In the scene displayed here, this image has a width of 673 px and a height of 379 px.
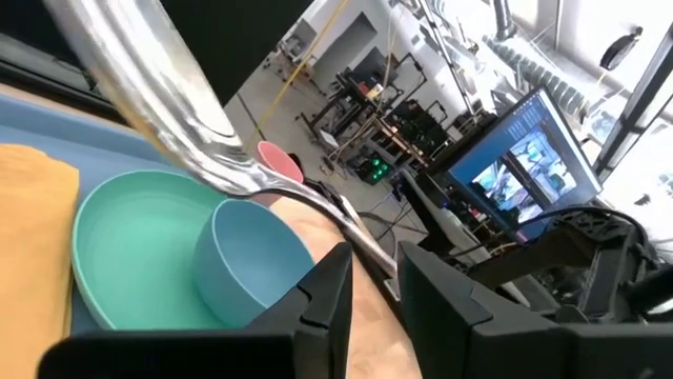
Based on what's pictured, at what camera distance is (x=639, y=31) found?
11.096 feet

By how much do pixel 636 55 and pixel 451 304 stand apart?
493.8 cm

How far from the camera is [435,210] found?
4.218 feet

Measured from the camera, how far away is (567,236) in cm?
46.9

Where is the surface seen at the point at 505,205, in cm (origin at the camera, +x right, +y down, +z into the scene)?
(68.4, 5.2, 139.7)

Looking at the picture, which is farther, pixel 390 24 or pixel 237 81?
pixel 390 24

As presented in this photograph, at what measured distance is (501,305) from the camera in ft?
0.212

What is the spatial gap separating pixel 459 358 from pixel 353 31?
608.6cm

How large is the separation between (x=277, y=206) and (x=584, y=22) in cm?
471.1

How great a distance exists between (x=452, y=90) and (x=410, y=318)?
19.317 feet

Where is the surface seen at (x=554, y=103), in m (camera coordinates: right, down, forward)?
(0.751, -0.312, 1.176)

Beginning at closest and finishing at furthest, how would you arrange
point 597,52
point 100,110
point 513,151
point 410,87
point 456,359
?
point 456,359
point 100,110
point 513,151
point 597,52
point 410,87

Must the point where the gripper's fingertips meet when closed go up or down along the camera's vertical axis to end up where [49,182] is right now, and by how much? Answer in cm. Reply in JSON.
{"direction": "up", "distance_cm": 2.8}

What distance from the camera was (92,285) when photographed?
0.868ft

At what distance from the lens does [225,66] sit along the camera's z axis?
259.2 centimetres

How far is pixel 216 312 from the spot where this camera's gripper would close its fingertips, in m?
0.255

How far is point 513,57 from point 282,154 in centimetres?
534.1

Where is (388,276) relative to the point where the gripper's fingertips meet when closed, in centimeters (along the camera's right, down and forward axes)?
(10.3, 17.3, 67.6)

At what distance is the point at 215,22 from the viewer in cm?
225.7

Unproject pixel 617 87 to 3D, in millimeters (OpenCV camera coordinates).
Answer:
(3273, -1236, 3957)

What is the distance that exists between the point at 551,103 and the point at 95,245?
4.391 ft

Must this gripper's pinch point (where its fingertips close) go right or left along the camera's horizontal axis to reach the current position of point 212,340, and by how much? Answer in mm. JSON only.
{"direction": "left", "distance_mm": 23}

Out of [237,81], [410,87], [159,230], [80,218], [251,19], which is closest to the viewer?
[80,218]

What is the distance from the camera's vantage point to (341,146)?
17.632ft

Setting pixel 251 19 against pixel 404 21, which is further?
pixel 404 21

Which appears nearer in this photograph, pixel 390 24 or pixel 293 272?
pixel 293 272

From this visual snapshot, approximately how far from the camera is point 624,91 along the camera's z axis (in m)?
3.931
